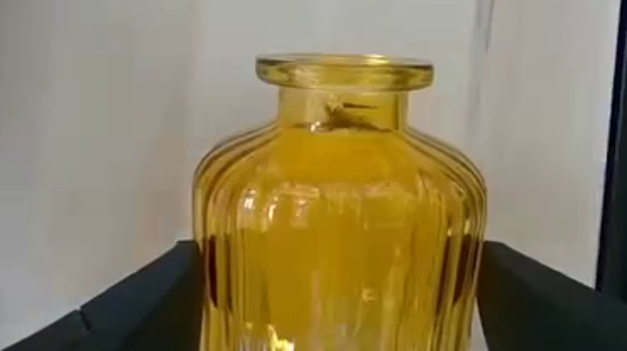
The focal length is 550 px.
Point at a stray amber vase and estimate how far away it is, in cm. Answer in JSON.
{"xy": [342, 201], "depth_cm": 9.0}
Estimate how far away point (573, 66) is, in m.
0.183
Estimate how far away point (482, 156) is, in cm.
18.0
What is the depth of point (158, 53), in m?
0.165
